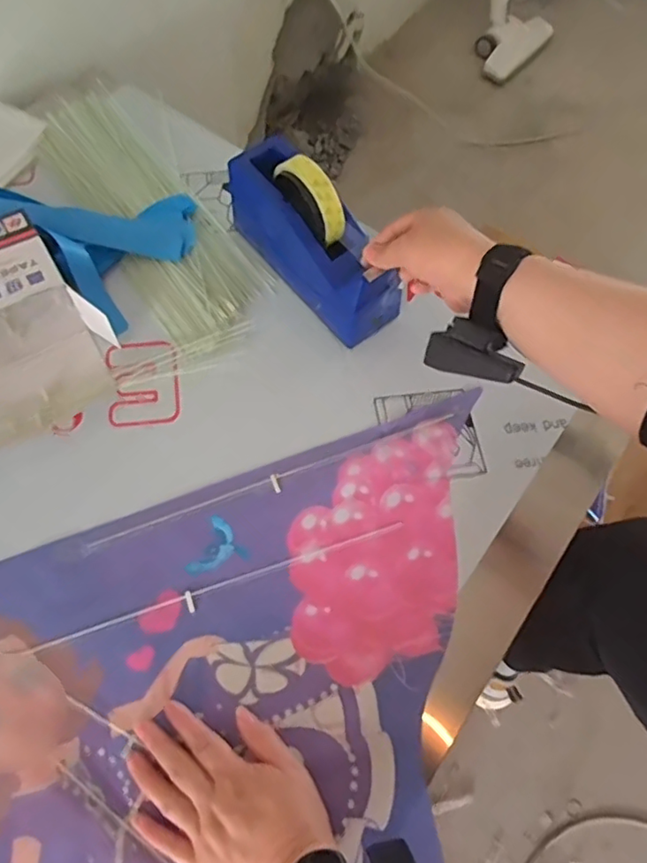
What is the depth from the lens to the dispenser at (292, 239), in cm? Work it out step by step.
Opposite edges: (238, 154), (384, 327)
Actual size parallel to the image plane ≈ 22.4 cm
Size in pixels = √((384 − 238)² + (327 − 154)²) = 226 px
Focal length ≈ 580 px
Depth = focal length × actual size ÷ size in pixels = 580 × 22.4 ÷ 226 = 57.5 cm
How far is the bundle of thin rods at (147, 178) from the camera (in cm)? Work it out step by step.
Opposite edges: (66, 102), (231, 334)
Actual size parallel to the image plane ≈ 32.2 cm
Size in pixels = √((231 − 66)² + (334 − 102)²) = 285 px
Depth = focal length × actual size ÷ size in pixels = 580 × 32.2 ÷ 285 = 65.5 cm
